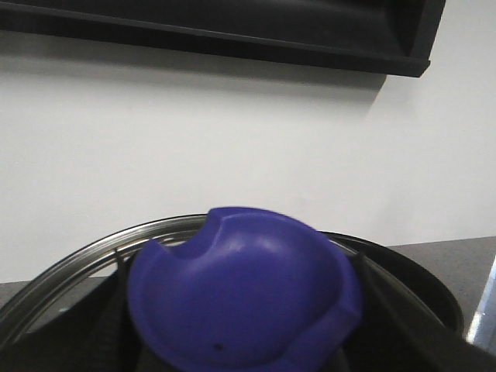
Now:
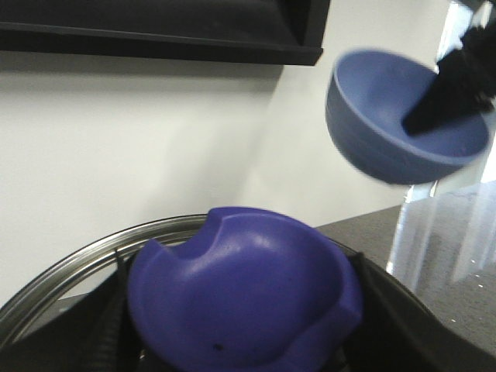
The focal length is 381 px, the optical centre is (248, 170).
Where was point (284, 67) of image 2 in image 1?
[387, 77]
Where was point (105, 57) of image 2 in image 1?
[223, 60]
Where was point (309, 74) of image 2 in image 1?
[412, 85]
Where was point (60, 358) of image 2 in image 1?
on the gripper
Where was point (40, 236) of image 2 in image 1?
[152, 211]
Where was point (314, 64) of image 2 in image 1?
[419, 76]
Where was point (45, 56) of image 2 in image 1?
[176, 56]
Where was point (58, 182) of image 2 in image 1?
[172, 166]
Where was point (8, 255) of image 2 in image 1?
[125, 223]
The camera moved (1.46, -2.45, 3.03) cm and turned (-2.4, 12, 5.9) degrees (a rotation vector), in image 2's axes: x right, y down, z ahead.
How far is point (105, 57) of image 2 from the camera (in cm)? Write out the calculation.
In image 1: (223, 60)
Lens distortion: small
Without the rotation = (223, 60) rotated by (2.4, -12, -5.9) degrees = (127, 45)
Shift in x = 127 - 105 = 22 px
Pixels from centre = 127 - 248 = -121 px
Depth = (focal length × move right - pixels from centre × move ahead) / shift = (381 × 1.46 - (-121) × 3.03) / 22 = (556.26 - (-366.63)) / 22 = 922.89 / 22 = 41.9 cm
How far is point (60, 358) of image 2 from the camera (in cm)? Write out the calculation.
In image 1: it moves with the camera, so can't triangulate
Estimated depth ≈ 6.8 cm
